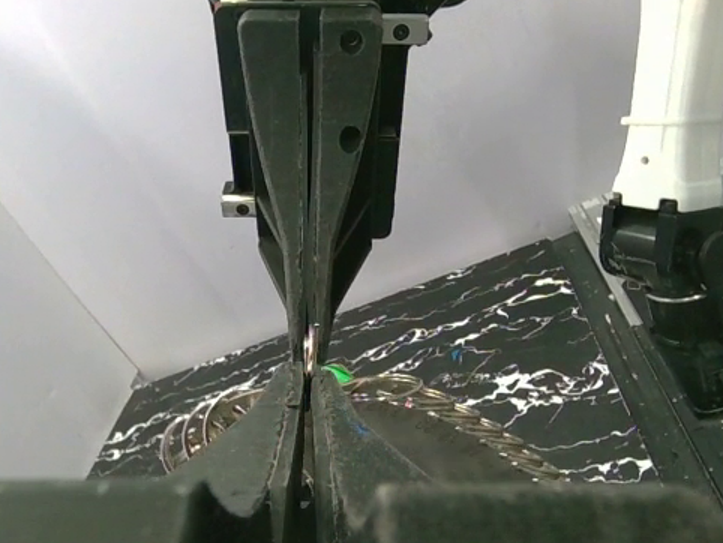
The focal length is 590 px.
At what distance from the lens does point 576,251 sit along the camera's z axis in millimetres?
762

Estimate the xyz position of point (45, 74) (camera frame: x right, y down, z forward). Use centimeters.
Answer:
(-40.9, -25.6, 74.1)

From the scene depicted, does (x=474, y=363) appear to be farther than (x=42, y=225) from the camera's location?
No

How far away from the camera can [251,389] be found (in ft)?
2.618

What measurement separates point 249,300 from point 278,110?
718 mm

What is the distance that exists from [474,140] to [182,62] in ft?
1.240

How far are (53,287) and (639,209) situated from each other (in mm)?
816

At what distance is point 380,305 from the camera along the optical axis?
839mm

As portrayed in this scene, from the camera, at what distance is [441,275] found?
0.857m

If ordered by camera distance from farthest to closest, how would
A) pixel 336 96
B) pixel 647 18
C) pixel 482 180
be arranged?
1. pixel 482 180
2. pixel 647 18
3. pixel 336 96

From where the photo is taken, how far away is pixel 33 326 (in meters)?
0.828

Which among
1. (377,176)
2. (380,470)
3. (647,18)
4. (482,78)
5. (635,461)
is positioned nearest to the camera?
(380,470)

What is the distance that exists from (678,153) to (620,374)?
213 mm

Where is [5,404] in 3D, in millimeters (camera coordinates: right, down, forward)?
(-476, 177, 736)

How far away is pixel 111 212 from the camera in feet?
2.759

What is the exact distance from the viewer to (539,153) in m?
0.771

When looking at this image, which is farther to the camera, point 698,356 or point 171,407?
point 171,407

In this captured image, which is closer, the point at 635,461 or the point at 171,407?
the point at 635,461

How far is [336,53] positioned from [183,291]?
758mm

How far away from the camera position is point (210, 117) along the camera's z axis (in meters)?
0.761

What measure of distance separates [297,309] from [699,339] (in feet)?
1.428

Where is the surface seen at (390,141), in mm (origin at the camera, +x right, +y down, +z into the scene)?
(12, -53, 245)

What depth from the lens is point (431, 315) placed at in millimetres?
765
